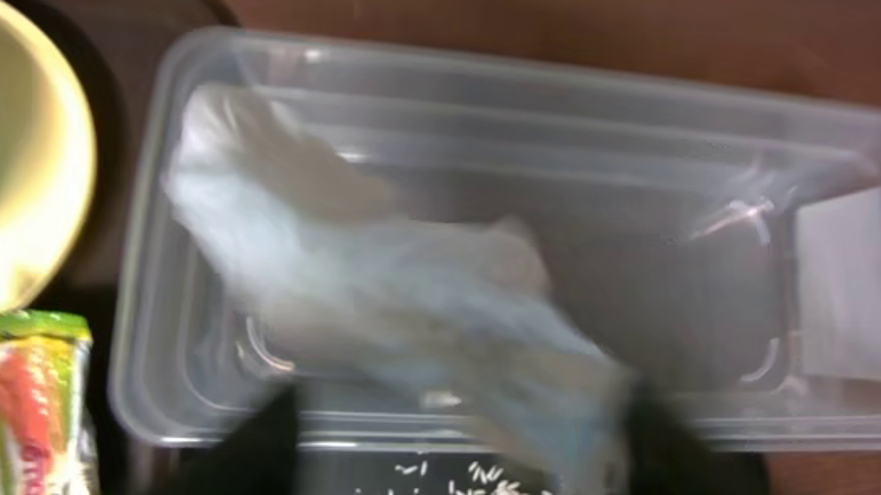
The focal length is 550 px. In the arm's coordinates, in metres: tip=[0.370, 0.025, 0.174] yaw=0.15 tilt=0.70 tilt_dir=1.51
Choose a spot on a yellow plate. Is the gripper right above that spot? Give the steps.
Yellow plate: pixel (0, 67)
Spot straight below the gripper: (395, 384)
Gap right in the picture ≈ -0.195 m
Gap up in the picture ≈ 0.147 m
Picture right, in the arm's axes = (cos(yaw), sin(yaw)) = (cos(0.15), sin(0.15)) = (0.989, 0.149)
Picture up, in the arm's axes = (-sin(yaw), cos(yaw)) = (-0.149, 0.989)
Move = gap right · picture right + gap up · picture up = -0.195 · (0.989, 0.149) + 0.147 · (-0.149, 0.989) = (-0.215, 0.116) m
New position = tip + move = (0.370, 0.025) + (-0.215, 0.116) = (0.155, 0.141) m
Length of the move = √((-0.215)² + 0.116²) = 0.244 m
Lined up (within 0.02 m)? 0.244 ≥ 0.02, so no
